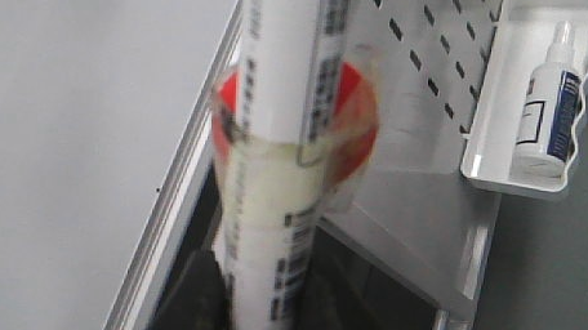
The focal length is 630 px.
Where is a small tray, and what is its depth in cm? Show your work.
Position in the image: (490, 175)
Edges: (484, 77), (585, 100)
Apparent span = √((585 - 484)² + (100 - 77)²) = 104 px
Real span ≈ 8.8 cm
Depth = focal length × real span / apparent span = 630 × 8.8 / 104 = 53.3 cm
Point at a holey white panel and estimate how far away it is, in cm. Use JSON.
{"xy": [432, 29], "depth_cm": 48.9}
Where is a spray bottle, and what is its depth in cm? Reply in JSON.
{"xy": [551, 111], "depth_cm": 53.1}
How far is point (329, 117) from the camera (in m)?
0.099
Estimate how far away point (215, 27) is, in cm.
27.9
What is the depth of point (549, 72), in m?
0.550
